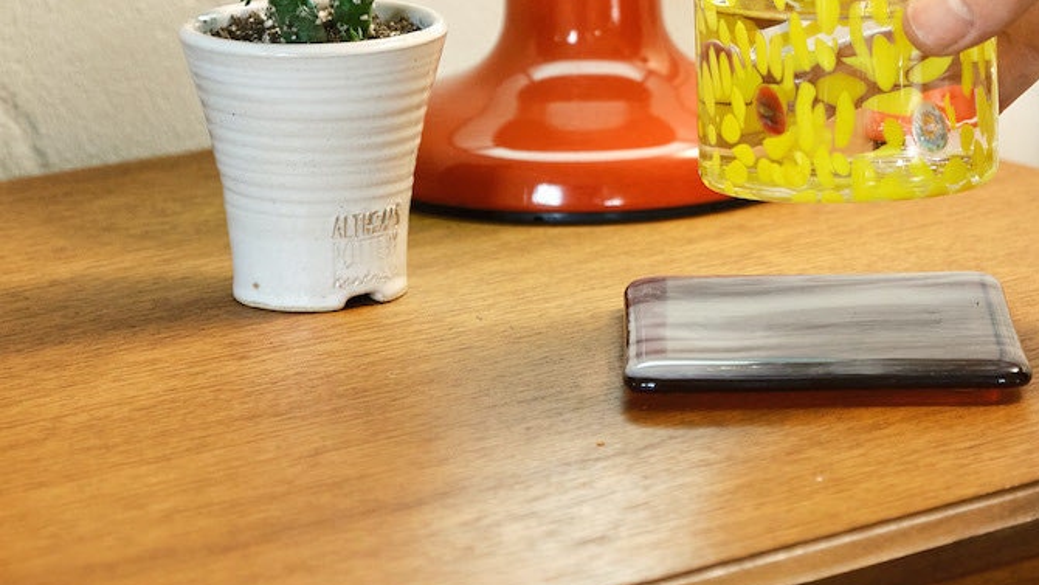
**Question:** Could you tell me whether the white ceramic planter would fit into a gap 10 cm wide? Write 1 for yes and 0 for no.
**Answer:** 1

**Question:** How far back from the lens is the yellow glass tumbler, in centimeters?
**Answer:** approximately 81.8 cm

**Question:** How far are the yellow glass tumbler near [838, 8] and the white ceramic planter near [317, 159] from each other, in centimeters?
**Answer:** approximately 16.8 cm

